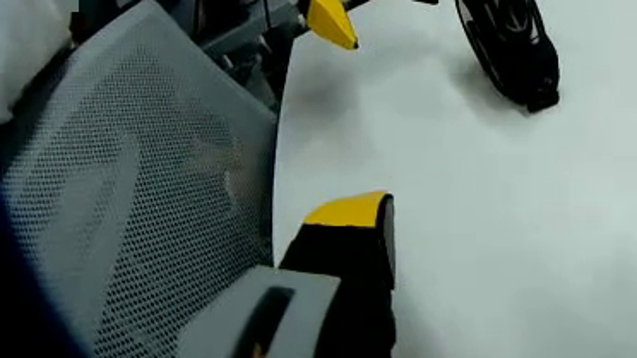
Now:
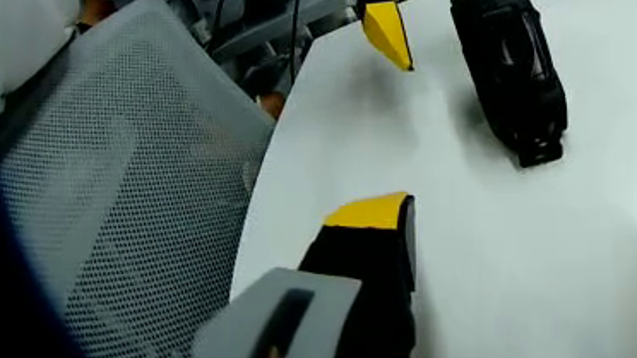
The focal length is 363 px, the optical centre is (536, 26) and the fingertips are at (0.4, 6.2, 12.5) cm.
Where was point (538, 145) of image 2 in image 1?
[538, 95]
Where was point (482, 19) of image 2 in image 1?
out of view
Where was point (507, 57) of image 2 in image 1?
[516, 24]
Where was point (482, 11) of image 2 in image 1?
out of view
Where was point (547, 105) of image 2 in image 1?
[542, 61]
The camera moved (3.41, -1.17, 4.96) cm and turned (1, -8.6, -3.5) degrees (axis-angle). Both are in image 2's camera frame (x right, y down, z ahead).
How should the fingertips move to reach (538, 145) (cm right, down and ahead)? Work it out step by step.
In image 1: (538, 95)
Lens distortion: small
Corrected for the turn = (538, 95) rotated by (-1, 8.6, 3.5) degrees = (589, 104)
Disparity in x = 589 - 538 = 51 px
Pixels from centre = 589 - 536 = 53 px
Depth = (focal length × move right - pixels from centre × move ahead) / disparity = (363 × 3.41 - 53 × 4.96) / 51 = (1237.83 - 262.88) / 51 = 974.95 / 51 = 19.1 cm
Right of the camera ≈ 0.1 cm
Down from the camera ≈ 6.5 cm
From the fingertips = (right, down, depth) - fingertips = (0.1, 6.5, 19.1) - (0.4, 6.2, 12.5) = (-0.3, 0.3, 6.6) cm
Between the fingers? no
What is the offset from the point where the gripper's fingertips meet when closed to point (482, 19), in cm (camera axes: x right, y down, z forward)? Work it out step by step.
In image 1: out of view, so can't triangulate
Depth by eye ≈ 18.4 cm
Right of the camera = (x - centre x) × depth / focal length = (482 - 536) × 18.4 / 363 = -2.7 cm
Down from the camera = (y - centre y) × depth / focal length = (19 - 26) × 18.4 / 363 = -0.4 cm
From the fingertips = (right, down, depth) - fingertips = (-2.7, -0.4, 18.4) - (0.4, 6.2, 12.5) = (-3.1, -6.6, 5.9) cm
Between the fingers? no
